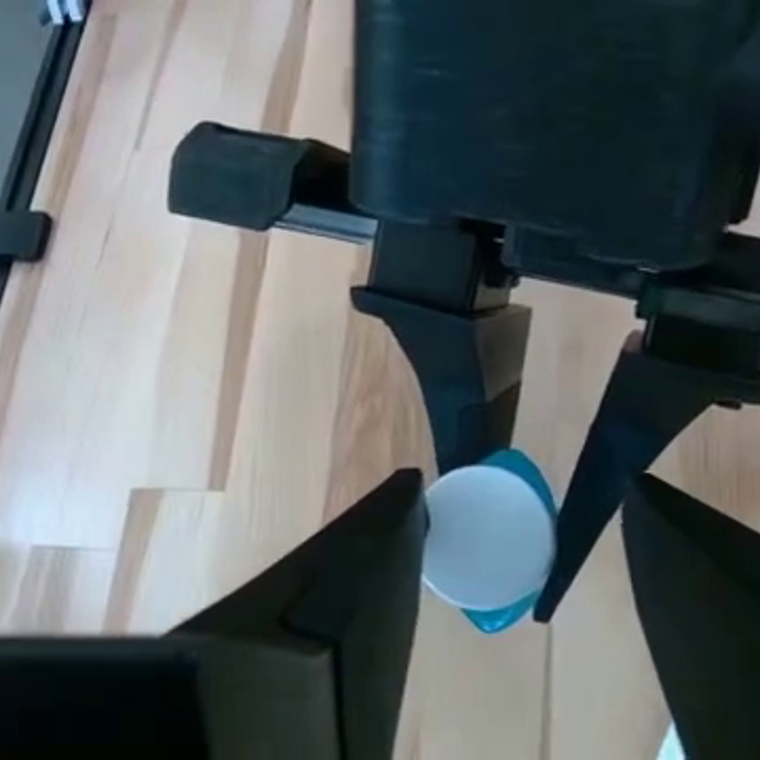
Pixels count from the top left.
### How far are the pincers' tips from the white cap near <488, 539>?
9 millimetres

